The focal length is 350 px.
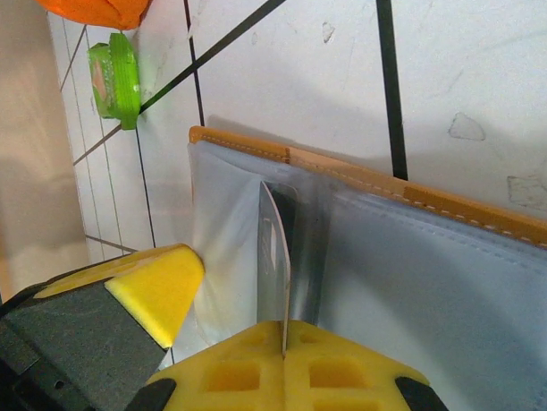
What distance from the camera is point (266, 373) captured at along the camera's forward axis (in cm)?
6.5

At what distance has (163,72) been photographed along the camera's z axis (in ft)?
0.626

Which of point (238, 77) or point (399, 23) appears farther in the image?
point (238, 77)

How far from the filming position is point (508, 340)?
0.213 ft

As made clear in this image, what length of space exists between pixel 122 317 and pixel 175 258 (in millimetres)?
31

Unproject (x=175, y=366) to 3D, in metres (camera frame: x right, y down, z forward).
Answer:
(-0.019, 0.032, 0.068)

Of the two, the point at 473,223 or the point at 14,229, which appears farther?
the point at 14,229

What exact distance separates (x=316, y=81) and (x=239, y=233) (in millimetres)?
59

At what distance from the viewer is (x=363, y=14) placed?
0.087 metres

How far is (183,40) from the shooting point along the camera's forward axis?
166mm

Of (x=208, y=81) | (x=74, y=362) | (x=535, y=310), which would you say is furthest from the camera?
(x=208, y=81)

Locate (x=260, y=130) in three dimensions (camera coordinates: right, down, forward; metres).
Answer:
(-0.005, -0.027, 0.127)

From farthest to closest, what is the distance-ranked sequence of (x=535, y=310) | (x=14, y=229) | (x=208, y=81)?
(x=14, y=229) → (x=208, y=81) → (x=535, y=310)

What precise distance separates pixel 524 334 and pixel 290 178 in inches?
2.67

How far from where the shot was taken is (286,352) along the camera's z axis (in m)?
0.072

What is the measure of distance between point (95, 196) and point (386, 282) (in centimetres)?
38.7

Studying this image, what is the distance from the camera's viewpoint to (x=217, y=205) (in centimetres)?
13.8

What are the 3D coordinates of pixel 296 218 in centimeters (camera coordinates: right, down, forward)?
(0.7, 0.4, 10.7)

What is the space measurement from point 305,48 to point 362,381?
0.290 ft

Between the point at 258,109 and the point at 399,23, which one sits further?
the point at 258,109

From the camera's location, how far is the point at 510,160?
6.6 centimetres

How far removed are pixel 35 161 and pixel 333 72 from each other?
573mm

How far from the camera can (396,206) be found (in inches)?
3.19
